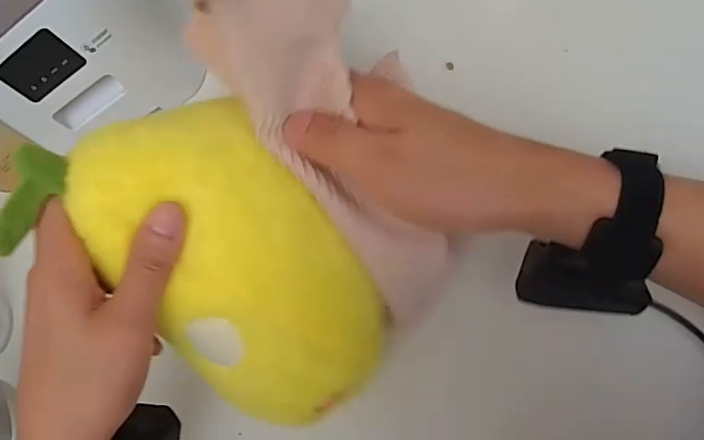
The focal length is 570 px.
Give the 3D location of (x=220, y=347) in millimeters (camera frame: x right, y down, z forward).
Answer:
(-61, 60, 256)

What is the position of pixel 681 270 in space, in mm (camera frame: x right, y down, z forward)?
(145, 26, 218)

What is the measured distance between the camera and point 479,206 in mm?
233

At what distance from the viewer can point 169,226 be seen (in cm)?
23.9

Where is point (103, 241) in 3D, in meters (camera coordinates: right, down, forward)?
(-0.111, 0.011, 0.237)

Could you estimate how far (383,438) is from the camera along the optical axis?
33.2 cm

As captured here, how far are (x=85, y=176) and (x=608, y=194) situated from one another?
0.229m

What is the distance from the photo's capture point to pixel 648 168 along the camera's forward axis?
216 mm

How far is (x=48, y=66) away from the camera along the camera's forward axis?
37.1 centimetres

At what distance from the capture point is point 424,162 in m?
0.231

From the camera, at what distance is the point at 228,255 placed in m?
0.247

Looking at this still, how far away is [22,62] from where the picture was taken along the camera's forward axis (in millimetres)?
360

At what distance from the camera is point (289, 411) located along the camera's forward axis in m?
0.276

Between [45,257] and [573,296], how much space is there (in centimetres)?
25.2
